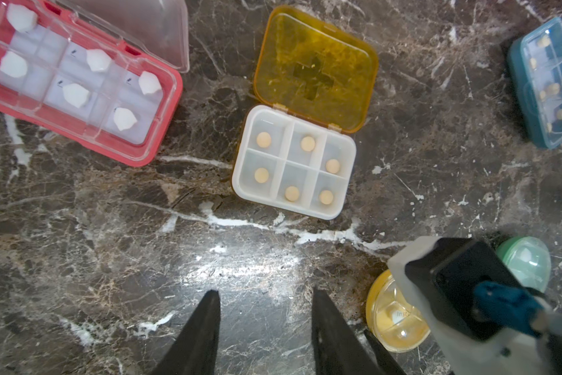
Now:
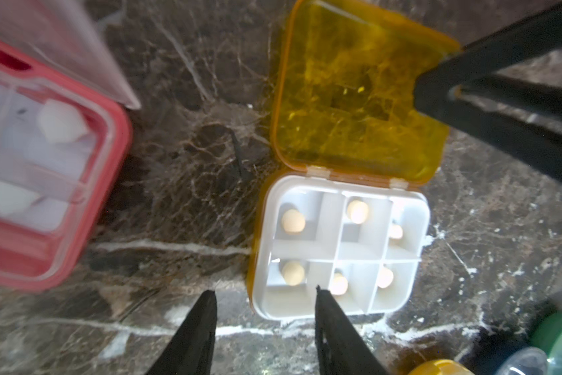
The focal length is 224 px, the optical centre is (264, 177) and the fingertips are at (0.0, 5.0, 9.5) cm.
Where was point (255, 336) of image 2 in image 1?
[256, 230]
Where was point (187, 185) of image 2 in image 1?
[210, 123]
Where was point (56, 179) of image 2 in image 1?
[144, 114]
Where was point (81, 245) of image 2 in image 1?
[157, 147]
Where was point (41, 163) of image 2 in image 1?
[137, 106]
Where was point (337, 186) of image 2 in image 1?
[292, 118]
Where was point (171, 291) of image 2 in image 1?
[202, 190]
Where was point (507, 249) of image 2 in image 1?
[448, 182]
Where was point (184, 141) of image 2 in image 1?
[208, 97]
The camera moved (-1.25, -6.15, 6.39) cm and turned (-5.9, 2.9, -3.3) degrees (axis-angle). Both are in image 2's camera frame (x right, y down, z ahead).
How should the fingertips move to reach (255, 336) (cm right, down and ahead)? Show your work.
In image 1: (256, 230)
Lens distortion: small
With the camera's turn undone = (256, 230) rotated by (5.9, -2.9, 3.3) degrees = (243, 205)
Disparity in y = 205 − 336 = -131 px
Pixels from centre = 205 − 177 = 28 px
Depth = (focal length × move down − pixels from centre × move ahead) ÷ disparity = (224 × (-6.15) − 28 × 6.39) ÷ (-131) = (-1377.6 − 178.92) ÷ (-131) = -1556.52 ÷ (-131) = 11.9 cm
Right of the camera ≈ -0.5 cm
Down from the camera ≈ 7.9 cm
Offset = (right, down, depth) − fingertips = (-0.5, 7.9, 11.9) − (0.0, 5.0, 9.5) = (-0.5, 2.9, 2.4) cm
Between the fingers? no
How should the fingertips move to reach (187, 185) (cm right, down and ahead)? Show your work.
In image 1: (210, 123)
Lens distortion: small
With the camera's turn undone = (210, 123) rotated by (5.9, -2.9, 3.3) degrees = (200, 93)
Disparity in y = 93 − 185 = -92 px
Pixels from centre = 93 − 177 = -84 px
Depth = (focal length × move down − pixels from centre × move ahead) ÷ disparity = (224 × (-6.15) − (-84) × 6.39) ÷ (-92) = (-1377.6 − (-536.76)) ÷ (-92) = -840.84 ÷ (-92) = 9.1 cm
Right of the camera = (x − centre x) × depth ÷ focal length = (187 − 264) × 9.1 ÷ 224 = -3.1 cm
Down from the camera = (y − centre y) × depth ÷ focal length = (185 − 177) × 9.1 ÷ 224 = 0.3 cm
Offset = (right, down, depth) − fingertips = (-3.1, 0.3, 9.1) − (0.0, 5.0, 9.5) = (-3.1, -4.7, -0.4) cm
Between the fingers? no
